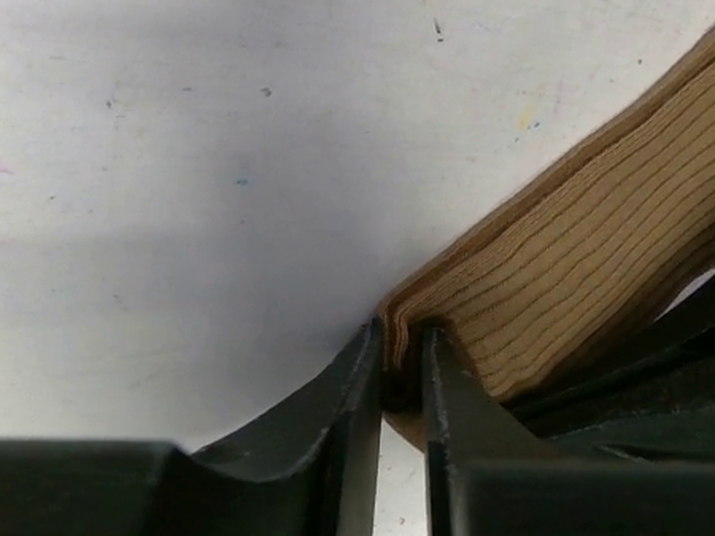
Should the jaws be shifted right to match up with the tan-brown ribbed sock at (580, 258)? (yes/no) yes
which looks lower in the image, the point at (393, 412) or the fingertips the point at (393, 412)
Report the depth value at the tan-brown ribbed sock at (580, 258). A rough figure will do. 17 cm
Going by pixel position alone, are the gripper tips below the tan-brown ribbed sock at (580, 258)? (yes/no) yes
